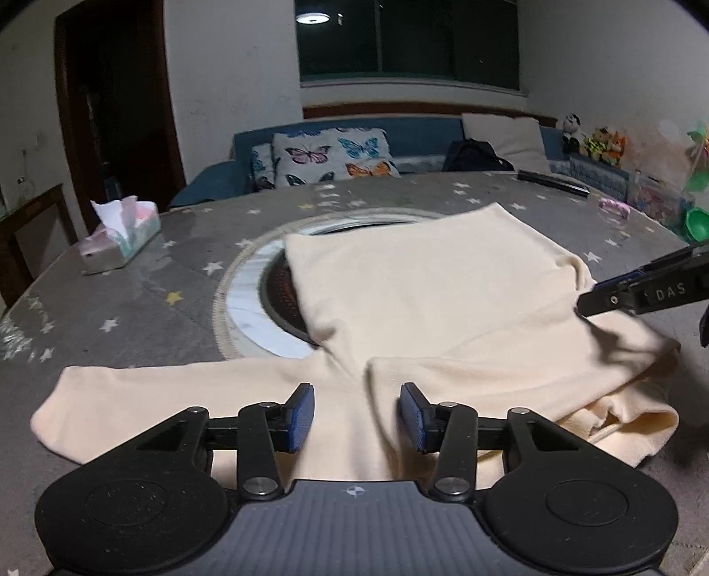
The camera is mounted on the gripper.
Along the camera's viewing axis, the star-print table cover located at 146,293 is 303 mm out.
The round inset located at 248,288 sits 300 mm from the camera.
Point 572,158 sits 1819 mm from the camera.
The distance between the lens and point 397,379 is 172 mm.
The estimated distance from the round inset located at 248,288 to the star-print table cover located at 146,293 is 124 mm.
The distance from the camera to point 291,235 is 359 mm.
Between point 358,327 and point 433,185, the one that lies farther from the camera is point 433,185.
